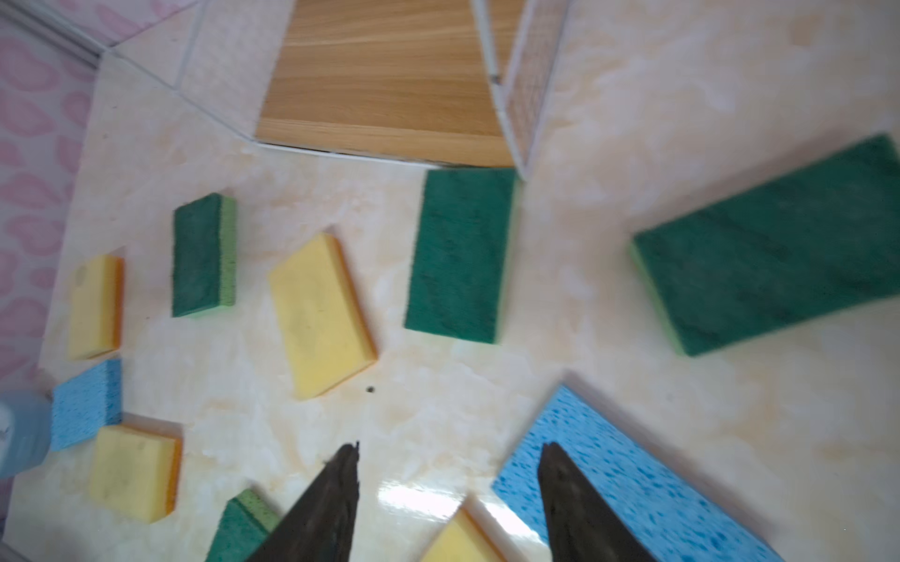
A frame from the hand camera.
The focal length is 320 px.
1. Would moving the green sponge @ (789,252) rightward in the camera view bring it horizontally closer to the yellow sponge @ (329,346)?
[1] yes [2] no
2
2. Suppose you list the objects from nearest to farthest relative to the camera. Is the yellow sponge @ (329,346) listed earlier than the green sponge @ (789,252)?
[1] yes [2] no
2
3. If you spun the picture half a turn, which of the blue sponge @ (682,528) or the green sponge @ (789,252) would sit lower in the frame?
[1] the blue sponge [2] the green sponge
2
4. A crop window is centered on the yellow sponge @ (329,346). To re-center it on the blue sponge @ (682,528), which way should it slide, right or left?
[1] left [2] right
2
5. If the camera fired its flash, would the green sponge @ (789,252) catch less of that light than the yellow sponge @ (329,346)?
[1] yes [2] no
2
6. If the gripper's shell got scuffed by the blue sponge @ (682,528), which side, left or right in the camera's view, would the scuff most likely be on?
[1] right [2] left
1
